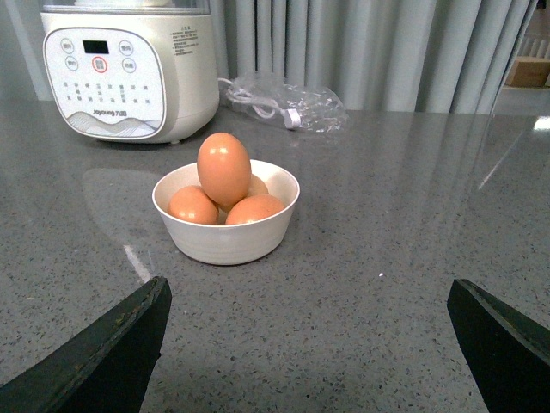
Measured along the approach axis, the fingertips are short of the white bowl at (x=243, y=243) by 13 cm.
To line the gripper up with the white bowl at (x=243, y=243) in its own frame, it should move 3 cm to the left and 8 cm down.
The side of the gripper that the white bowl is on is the left.
